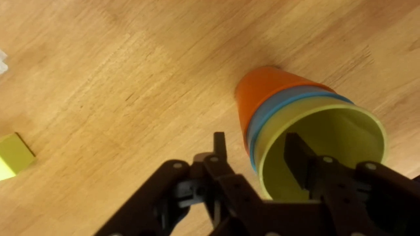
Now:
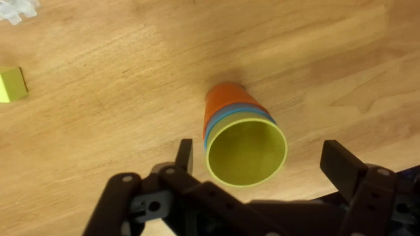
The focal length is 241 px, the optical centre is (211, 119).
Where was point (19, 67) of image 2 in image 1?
[16, 132]
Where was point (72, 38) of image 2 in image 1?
[55, 81]
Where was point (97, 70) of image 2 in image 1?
[97, 107]
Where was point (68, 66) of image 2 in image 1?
[65, 114]
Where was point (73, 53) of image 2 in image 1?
[64, 97]
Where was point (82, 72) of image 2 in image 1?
[82, 115]
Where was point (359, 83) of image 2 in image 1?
out of view
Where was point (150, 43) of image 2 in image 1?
[145, 53]
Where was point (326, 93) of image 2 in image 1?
[398, 36]
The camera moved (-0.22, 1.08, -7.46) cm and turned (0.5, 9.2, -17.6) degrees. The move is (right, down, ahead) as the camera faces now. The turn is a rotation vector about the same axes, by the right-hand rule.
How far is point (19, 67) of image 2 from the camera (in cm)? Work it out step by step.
Same point in image 1: (16, 132)
Lens distortion: small
Corrected for the turn = (16, 132) rotated by (-0.5, -9.2, 17.6) degrees = (-52, 60)
Shift in x = -52 - 19 = -71 px
Pixels from centre = -52 - 211 = -263 px
Depth = (focal length × move right - pixels from centre × move ahead) / shift = (241 × (-0.22) - (-263) × (-7.46)) / (-71) = (-53.02 - 1961.98) / (-71) = -2015 / (-71) = 28.4 cm
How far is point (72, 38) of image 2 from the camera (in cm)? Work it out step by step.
Same point in image 1: (55, 81)
Lens distortion: small
Corrected for the turn = (55, 81) rotated by (-0.5, -9.2, 17.6) degrees = (16, 21)
Shift in x = 16 - 72 = -56 px
Pixels from centre = 16 - 211 = -195 px
Depth = (focal length × move right - pixels from centre × move ahead) / shift = (241 × (-0.22) - (-195) × (-7.46)) / (-56) = (-53.02 - 1454.7) / (-56) = -1507.72 / (-56) = 26.9 cm
